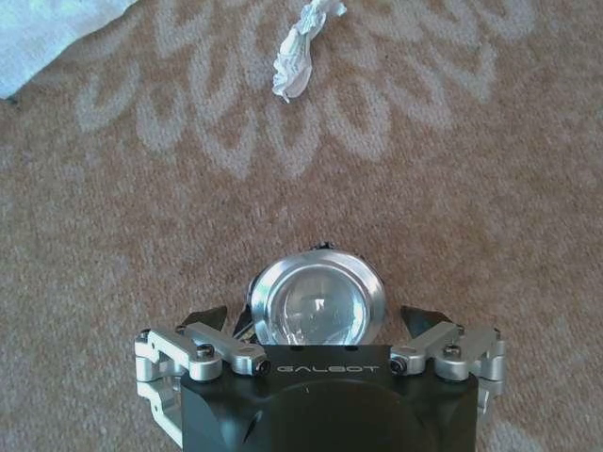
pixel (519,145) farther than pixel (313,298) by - 3.9 cm
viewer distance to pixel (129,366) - 21.9 cm
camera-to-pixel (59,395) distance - 21.7 cm
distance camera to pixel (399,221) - 23.3 cm
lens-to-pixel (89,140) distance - 24.3 cm
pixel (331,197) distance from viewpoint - 23.6 cm
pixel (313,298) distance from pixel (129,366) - 11.9 cm
